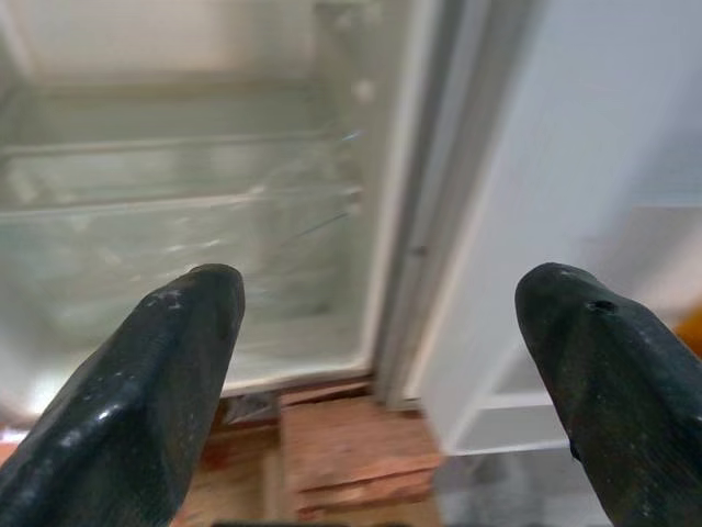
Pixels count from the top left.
Which lies at a shorter distance from the camera: the surface at (x=500, y=206) or the surface at (x=325, y=141)? the surface at (x=500, y=206)
What's the camera depth reading for the surface at (x=216, y=508)? Report lengths in centimeters. 67.4 centimetres
How far into the scene is the surface at (x=192, y=279), counting from the camera? Report lengths in centimeters. 8.4 centimetres
Checking: how far is the surface at (x=445, y=149) from my camera right now? Report lengths in centimeters. 27.6 centimetres
Estimate the camera's range to the surface at (x=409, y=381). Report lengths in centimeters. 48.4 centimetres
Camera-to-surface at (x=626, y=337) range? Report lengths in centimeters. 6.7 centimetres
